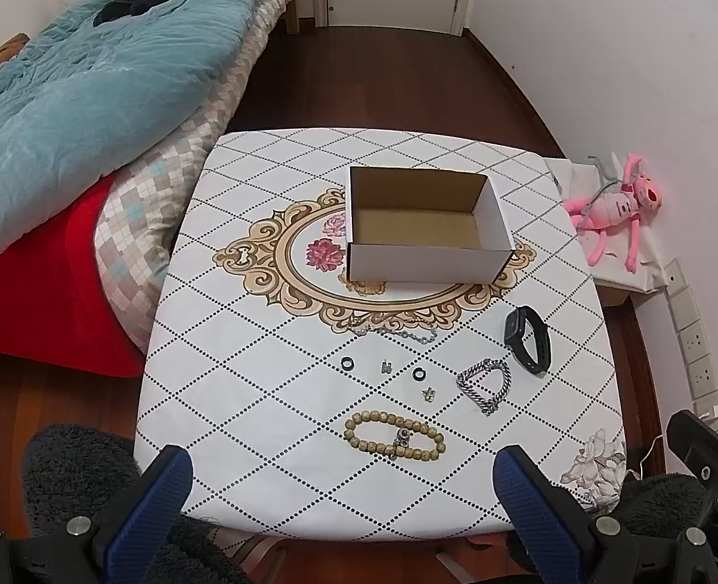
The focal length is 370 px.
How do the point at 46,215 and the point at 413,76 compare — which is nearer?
the point at 46,215

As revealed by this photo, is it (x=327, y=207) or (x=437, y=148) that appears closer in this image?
(x=327, y=207)

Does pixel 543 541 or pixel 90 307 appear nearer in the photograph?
pixel 543 541

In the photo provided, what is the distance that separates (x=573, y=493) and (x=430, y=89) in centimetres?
163.3

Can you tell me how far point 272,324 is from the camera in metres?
0.38

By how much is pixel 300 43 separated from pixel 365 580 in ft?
7.70

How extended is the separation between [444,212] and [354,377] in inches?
9.92

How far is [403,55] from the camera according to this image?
65.74 inches

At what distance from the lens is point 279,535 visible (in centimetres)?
27.9

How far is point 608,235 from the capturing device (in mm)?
836

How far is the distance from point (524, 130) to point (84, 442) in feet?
5.62

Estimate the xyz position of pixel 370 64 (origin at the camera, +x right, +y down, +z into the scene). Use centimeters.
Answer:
(7.1, -114.1, 157.6)

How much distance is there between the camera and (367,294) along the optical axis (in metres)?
0.41

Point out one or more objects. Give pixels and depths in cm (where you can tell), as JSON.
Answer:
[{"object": "table", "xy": [243, 413], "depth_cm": 33.1}, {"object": "wooden bead bracelet", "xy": [395, 443]}, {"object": "silver link bracelet", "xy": [484, 383]}, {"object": "black wristband", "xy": [529, 340], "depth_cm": 38.8}, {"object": "blue quilt", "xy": [58, 91]}, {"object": "thin silver chain", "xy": [402, 334]}]

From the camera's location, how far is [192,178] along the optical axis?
530mm

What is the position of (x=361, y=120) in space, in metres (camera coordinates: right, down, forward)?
(0.014, -0.662, 1.298)

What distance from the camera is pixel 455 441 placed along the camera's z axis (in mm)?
329

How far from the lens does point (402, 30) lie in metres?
1.91
